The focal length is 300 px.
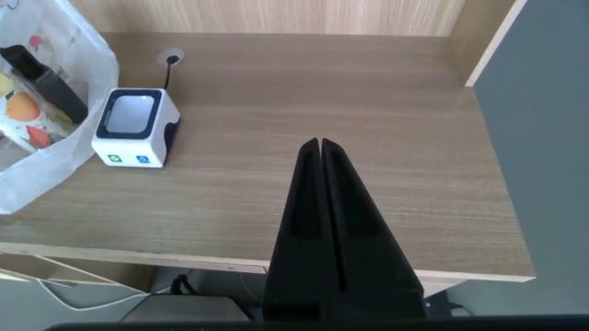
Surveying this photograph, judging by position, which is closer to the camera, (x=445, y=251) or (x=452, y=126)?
(x=445, y=251)

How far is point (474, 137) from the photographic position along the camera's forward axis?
49.1cm

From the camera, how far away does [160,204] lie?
437 millimetres

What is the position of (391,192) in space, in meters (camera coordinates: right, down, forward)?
(0.142, 0.042, 0.441)

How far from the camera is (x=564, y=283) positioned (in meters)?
1.06

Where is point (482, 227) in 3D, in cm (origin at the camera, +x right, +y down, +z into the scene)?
(26.1, 8.8, 41.4)

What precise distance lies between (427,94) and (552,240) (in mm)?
1042

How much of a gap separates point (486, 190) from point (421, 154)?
0.11 meters

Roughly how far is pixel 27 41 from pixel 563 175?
1799 millimetres

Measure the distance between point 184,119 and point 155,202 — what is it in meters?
0.16

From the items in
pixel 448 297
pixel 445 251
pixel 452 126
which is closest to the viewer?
pixel 445 251

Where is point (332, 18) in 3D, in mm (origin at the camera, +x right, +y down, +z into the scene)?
(77, -297, 609)

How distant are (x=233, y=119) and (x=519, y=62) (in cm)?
181.8

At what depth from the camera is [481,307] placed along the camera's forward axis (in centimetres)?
102.2

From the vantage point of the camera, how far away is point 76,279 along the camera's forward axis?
40.12 inches

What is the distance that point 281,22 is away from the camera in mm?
621

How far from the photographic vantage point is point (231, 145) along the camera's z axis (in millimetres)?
491

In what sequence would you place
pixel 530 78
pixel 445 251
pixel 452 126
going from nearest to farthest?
pixel 445 251
pixel 452 126
pixel 530 78

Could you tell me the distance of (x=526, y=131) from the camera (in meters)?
1.40

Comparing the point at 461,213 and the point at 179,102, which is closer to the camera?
the point at 461,213

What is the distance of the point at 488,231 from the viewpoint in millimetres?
412

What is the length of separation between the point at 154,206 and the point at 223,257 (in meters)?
0.13
